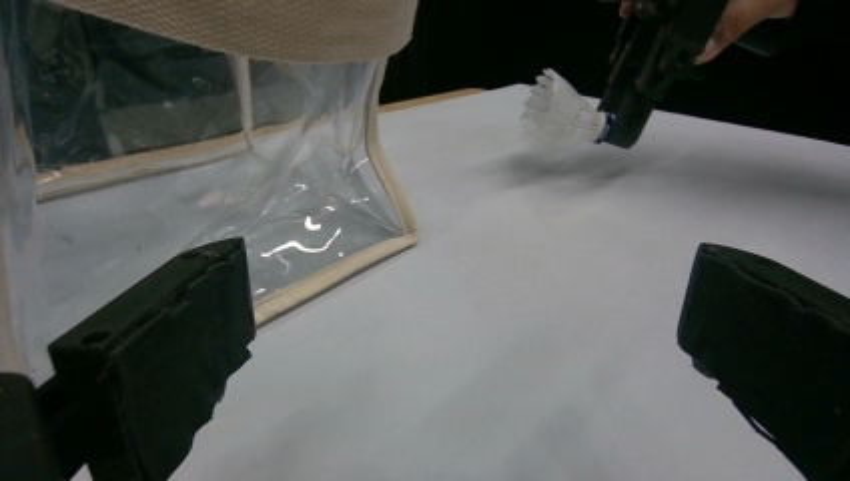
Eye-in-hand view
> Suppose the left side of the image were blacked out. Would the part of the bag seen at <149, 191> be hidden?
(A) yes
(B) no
A
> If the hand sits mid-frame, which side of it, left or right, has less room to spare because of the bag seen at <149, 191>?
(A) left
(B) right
A
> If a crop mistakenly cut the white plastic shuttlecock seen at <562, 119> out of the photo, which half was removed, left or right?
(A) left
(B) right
B
